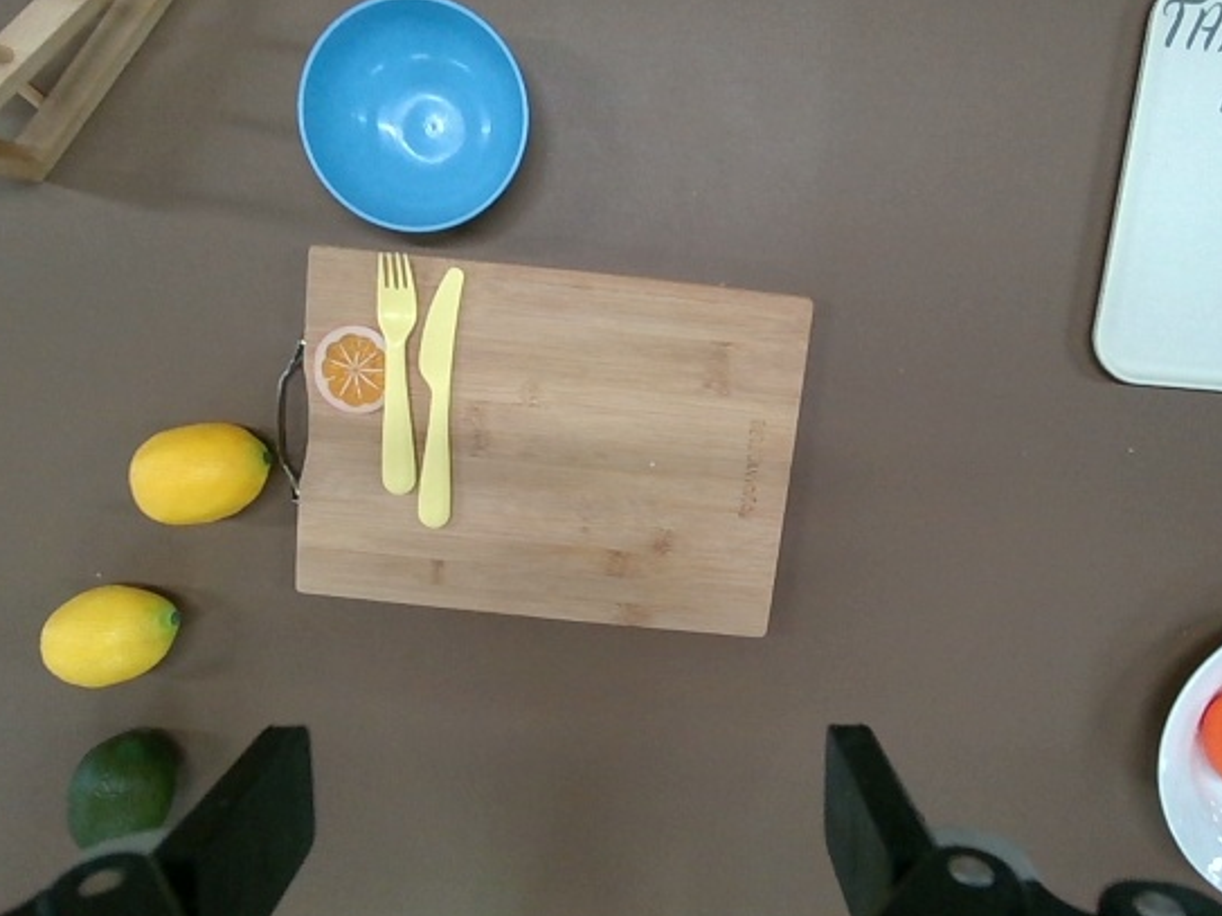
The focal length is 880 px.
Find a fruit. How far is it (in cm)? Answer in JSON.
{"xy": [196, 473], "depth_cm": 54.9}
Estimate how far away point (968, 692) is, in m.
0.64
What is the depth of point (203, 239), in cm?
57.3
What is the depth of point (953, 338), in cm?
59.5
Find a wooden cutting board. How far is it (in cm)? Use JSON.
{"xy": [626, 406], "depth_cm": 58.2}
